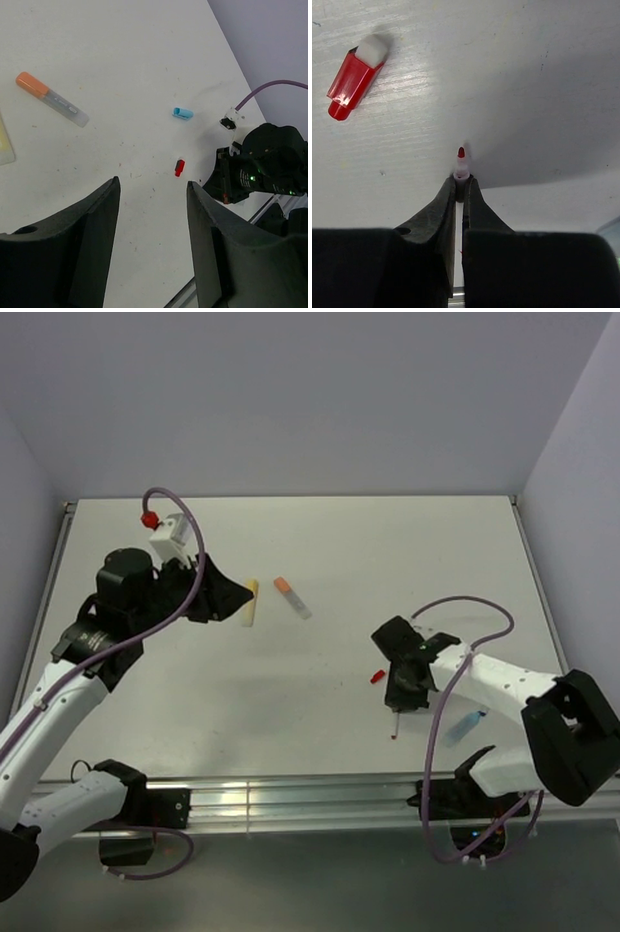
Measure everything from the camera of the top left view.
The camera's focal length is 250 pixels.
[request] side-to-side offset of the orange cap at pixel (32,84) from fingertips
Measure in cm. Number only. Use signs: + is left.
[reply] 19.5
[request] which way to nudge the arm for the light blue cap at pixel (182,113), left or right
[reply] right
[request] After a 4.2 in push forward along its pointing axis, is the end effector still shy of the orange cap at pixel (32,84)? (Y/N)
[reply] Y
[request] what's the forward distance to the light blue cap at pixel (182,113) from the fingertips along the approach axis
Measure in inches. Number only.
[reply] 12.9
